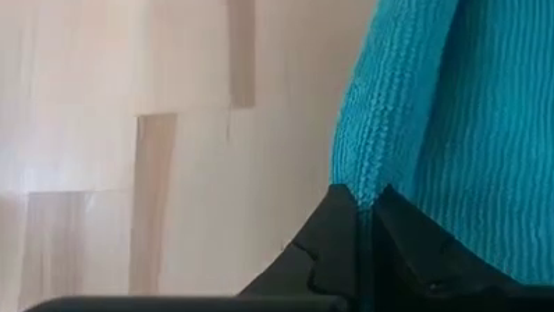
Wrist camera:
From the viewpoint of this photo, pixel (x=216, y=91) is 0.15 metres away.
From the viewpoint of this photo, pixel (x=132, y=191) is 0.16 metres away.
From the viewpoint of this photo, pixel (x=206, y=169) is 0.15 metres away.
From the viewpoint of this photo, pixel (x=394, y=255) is 0.08 metres away.
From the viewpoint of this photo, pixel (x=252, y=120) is 0.15 metres away.
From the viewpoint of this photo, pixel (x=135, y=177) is 0.16 metres away.
